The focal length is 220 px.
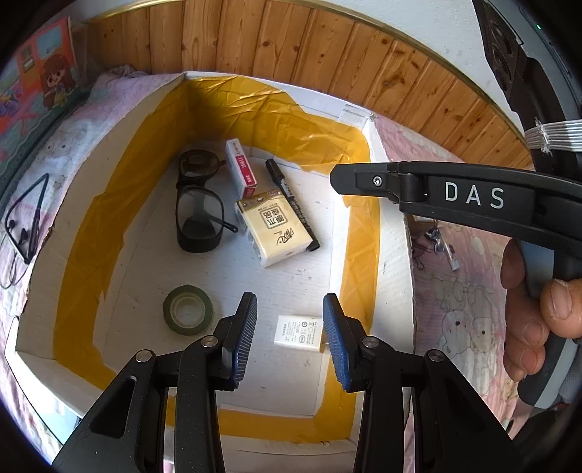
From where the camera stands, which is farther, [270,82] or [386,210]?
[270,82]

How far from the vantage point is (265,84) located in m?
0.20

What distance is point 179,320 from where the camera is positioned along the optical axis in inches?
7.00

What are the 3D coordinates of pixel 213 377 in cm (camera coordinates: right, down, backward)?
(-2.6, 4.7, -6.4)

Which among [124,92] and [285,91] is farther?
[124,92]

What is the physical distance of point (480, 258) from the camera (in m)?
0.32

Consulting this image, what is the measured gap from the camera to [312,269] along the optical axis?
239 mm

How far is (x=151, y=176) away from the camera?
8.15 inches

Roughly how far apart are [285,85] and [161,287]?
24.2 centimetres

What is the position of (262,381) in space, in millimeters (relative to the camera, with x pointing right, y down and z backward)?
(-24, 129, -176)

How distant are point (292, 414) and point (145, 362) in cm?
16.8

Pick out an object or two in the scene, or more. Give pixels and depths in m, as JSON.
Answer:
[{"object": "green tape roll", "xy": [187, 310], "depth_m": 0.184}, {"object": "white box", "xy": [389, 255], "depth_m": 0.141}, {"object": "yellow tissue pack", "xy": [275, 227], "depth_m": 0.223}, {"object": "white charger", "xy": [298, 330], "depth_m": 0.179}, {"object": "black marker", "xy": [291, 204], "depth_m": 0.255}]

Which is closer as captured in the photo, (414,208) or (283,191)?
(414,208)

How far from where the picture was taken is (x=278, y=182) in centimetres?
26.7

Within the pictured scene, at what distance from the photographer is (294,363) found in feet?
0.62

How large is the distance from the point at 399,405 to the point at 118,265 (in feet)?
0.78

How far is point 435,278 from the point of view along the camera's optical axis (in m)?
0.27

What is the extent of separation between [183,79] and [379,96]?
44.3 cm
